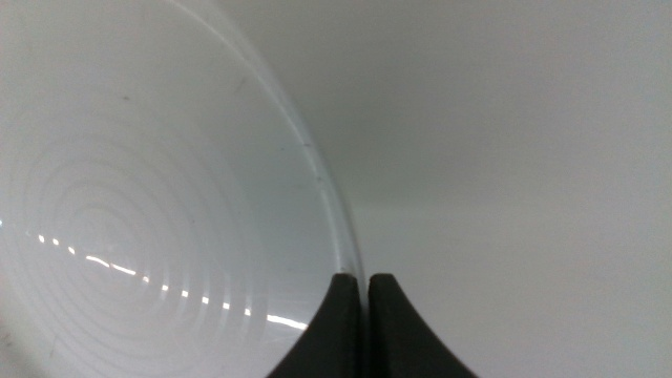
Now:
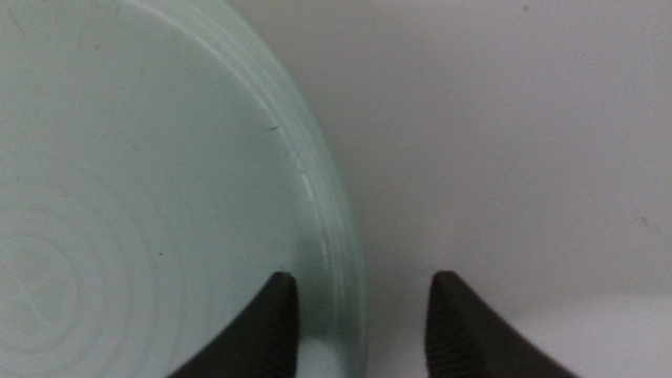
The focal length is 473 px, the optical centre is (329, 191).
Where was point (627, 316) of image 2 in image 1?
out of view
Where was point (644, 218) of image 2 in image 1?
out of view
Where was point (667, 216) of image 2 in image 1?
out of view
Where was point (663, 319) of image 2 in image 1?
out of view
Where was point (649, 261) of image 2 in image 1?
out of view
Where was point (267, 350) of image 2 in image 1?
on the gripper
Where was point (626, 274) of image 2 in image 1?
out of view
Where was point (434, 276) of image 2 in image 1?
on the gripper
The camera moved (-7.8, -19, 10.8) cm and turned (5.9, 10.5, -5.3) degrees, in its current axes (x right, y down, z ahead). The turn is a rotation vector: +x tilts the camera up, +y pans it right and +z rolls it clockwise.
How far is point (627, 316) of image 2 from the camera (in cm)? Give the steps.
In image 1: out of view, so can't triangulate
Depth by eye ≈ 11.9 cm
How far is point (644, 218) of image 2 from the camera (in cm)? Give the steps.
In image 1: out of view, so can't triangulate
Depth by eye ≈ 11.9 cm
